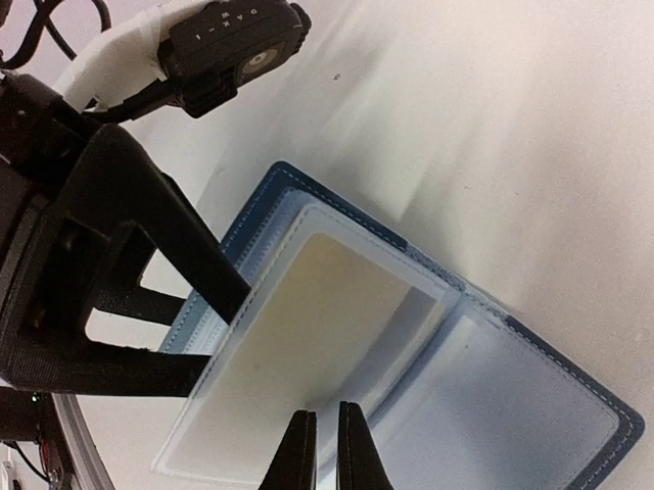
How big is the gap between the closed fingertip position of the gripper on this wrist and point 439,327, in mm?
52

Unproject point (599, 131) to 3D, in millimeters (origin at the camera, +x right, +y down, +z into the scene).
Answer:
(100, -41, 94)

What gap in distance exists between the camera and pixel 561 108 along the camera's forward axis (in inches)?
4.06

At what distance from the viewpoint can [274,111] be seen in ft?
0.624

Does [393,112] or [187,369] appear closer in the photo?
[187,369]

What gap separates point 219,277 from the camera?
8.1cm

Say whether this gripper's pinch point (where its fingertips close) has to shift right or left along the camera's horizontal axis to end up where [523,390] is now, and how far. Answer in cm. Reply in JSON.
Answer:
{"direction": "right", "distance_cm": 6.5}

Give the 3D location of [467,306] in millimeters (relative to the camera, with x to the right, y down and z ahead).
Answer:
(49, 20, 109)

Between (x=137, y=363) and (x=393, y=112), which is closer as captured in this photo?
(x=137, y=363)

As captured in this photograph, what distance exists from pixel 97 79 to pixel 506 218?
5.65 inches

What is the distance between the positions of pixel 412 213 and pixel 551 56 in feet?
0.299

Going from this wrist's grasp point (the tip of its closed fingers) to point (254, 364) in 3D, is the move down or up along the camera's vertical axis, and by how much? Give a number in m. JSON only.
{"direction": "up", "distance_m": 0.022}

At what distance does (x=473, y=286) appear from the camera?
110mm

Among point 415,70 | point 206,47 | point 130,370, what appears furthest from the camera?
point 415,70

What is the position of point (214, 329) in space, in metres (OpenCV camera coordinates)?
(-0.042, 0.033, 0.131)

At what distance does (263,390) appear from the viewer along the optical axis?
3.40 inches

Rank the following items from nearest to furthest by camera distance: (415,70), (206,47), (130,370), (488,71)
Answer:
(130,370)
(206,47)
(488,71)
(415,70)

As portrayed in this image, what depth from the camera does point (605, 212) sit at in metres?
0.089

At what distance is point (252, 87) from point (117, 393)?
0.197 meters

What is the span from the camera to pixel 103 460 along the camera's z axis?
218 mm

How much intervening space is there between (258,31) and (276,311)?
0.290 ft

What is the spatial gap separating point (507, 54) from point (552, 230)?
7.9cm

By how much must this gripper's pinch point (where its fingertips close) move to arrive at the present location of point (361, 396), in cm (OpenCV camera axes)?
(1.4, -0.4, 1.1)

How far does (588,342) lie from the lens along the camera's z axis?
0.084 metres

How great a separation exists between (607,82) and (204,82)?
150 mm

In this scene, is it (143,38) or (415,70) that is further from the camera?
(415,70)

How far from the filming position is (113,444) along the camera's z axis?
8.32 inches
